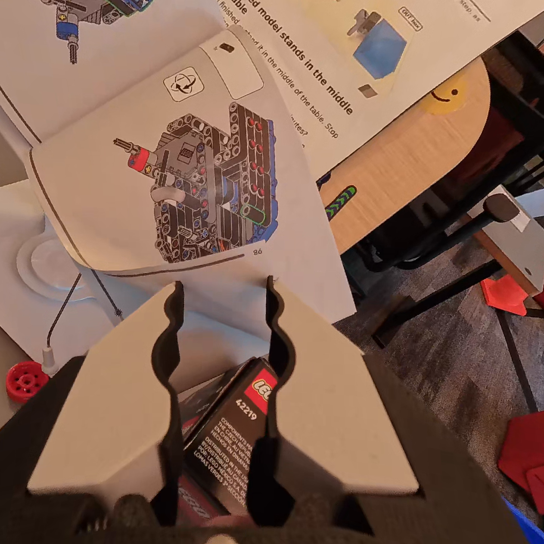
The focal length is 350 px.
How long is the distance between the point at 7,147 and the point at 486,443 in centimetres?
229.5

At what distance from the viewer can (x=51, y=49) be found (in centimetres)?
18.6

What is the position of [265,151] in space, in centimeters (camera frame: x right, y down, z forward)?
(-0.5, -5.7, 18.1)

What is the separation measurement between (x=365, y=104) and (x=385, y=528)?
20.4cm

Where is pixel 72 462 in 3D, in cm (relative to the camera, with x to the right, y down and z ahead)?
(-3.8, 3.6, 5.7)

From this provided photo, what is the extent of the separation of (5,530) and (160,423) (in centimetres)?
3.0

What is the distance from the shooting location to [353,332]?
70.08 inches

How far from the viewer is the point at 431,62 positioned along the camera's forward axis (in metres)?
0.21

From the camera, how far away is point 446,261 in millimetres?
2907

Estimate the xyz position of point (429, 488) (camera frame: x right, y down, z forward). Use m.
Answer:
(0.028, 0.040, 0.062)

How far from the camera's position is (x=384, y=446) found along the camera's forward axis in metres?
0.07

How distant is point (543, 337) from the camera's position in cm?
317.2

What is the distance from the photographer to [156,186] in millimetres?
163

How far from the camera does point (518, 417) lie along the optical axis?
2.05 meters

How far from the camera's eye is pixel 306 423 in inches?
2.83

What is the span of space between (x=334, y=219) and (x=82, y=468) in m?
0.17
